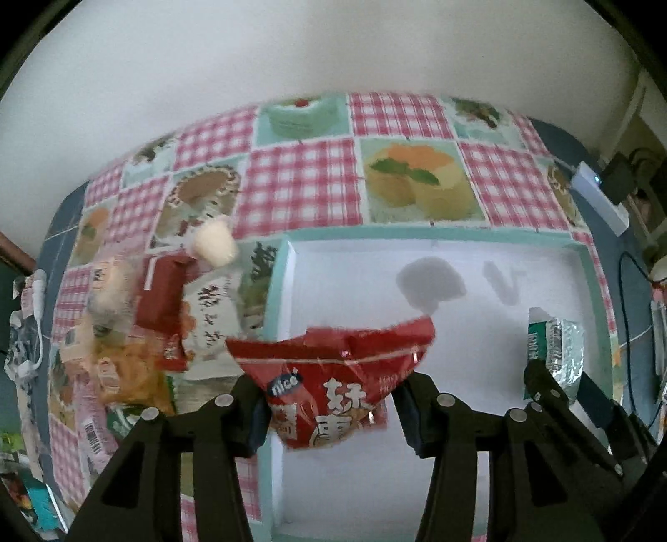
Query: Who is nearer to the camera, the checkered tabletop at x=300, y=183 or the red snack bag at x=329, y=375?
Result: The red snack bag is the nearer one.
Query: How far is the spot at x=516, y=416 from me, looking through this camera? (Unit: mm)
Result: I'd estimate 61 mm.
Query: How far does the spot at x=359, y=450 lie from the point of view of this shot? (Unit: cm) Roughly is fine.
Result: 15 cm or so.
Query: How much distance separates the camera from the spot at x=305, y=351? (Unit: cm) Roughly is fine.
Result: Maybe 8 cm.
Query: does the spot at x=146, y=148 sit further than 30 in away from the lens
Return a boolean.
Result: false
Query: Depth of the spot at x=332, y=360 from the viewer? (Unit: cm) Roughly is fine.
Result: I'd say 8 cm.
